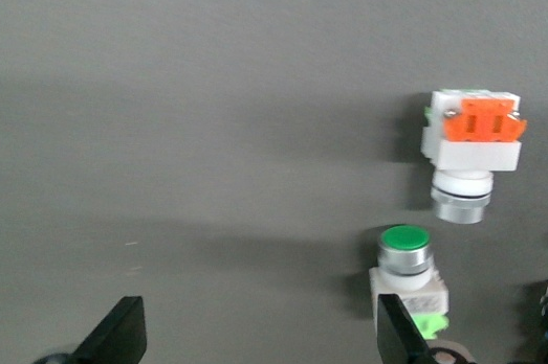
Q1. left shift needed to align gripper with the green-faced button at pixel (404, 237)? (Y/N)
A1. N

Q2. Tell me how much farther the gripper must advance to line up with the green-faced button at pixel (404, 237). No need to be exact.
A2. 6 centimeters

